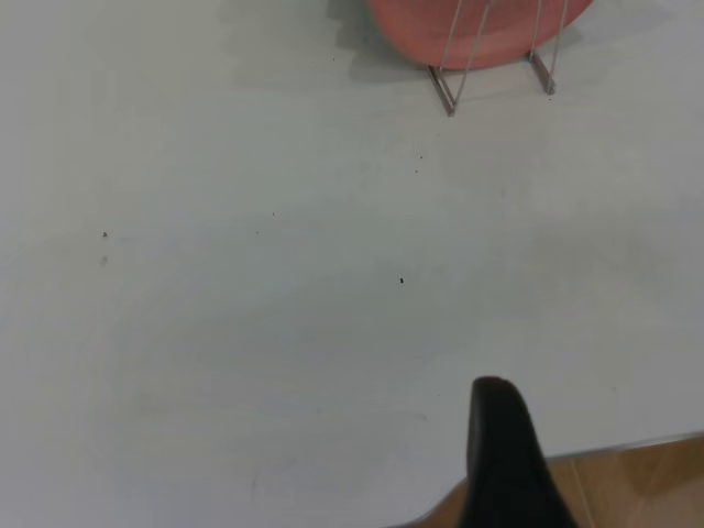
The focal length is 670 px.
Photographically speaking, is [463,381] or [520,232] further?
[520,232]

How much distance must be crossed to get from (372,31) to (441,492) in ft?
1.264

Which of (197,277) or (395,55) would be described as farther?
(395,55)

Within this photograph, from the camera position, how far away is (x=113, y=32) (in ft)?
1.910

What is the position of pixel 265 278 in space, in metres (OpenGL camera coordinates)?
(-0.066, -0.005, -0.471)

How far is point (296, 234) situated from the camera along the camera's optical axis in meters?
0.488

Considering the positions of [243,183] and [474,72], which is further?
[474,72]

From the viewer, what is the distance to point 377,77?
1.835ft

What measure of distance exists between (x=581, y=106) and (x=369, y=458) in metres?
0.329

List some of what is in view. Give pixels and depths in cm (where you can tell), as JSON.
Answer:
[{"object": "wooden floor", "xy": [638, 484]}, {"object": "rack", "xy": [444, 91], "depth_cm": 55.1}]

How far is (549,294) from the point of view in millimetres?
465

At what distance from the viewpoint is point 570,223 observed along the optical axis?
49.1 centimetres

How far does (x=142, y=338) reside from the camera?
1.476 feet

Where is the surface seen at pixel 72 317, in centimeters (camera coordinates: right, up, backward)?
(-19.3, -3.1, -45.7)

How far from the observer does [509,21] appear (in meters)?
0.544

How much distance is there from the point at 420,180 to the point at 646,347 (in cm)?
19.5

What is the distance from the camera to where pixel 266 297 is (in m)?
0.464

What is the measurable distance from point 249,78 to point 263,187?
111 mm
